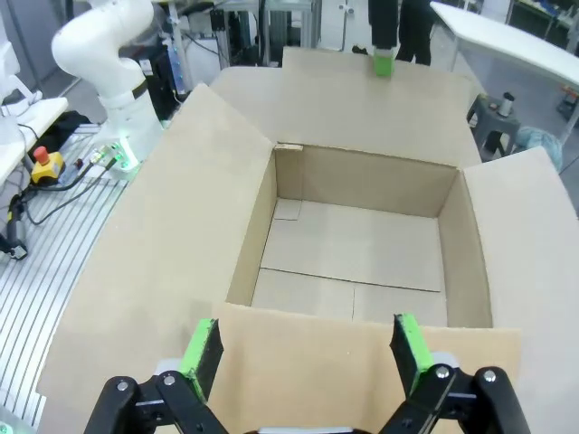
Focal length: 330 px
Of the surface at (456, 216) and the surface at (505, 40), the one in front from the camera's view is the surface at (456, 216).
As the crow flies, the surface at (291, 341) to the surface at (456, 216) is 29.3 cm.
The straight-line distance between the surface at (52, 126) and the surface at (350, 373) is 135.5 cm.
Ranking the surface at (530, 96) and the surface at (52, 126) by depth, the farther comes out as the surface at (530, 96).
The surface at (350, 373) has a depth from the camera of 20.5 cm.
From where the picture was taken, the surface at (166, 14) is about 172.8 cm away.
